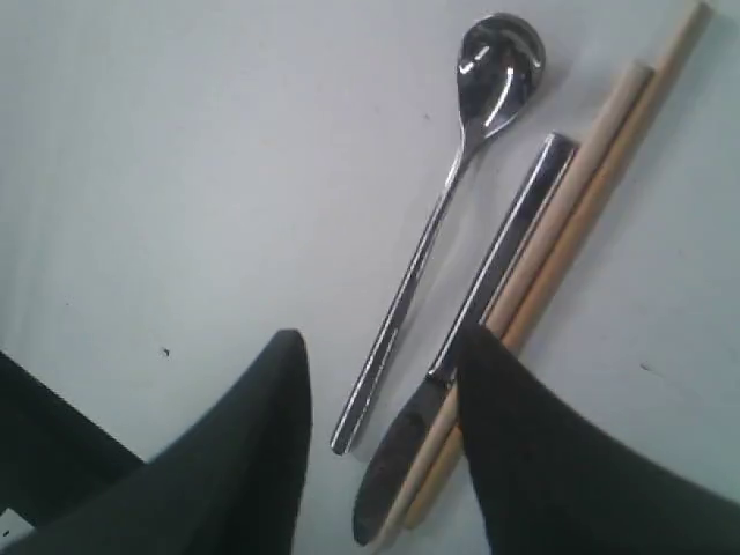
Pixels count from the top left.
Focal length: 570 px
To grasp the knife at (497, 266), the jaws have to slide right.
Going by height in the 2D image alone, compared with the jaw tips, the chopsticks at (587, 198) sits higher.
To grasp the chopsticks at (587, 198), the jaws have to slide right.
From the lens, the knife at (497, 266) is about 23.0 centimetres away.
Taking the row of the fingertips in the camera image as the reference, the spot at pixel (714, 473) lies below it.
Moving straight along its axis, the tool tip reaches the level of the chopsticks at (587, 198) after 10.6 centimetres.
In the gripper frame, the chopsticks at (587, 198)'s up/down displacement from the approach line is 1.7 centimetres up.
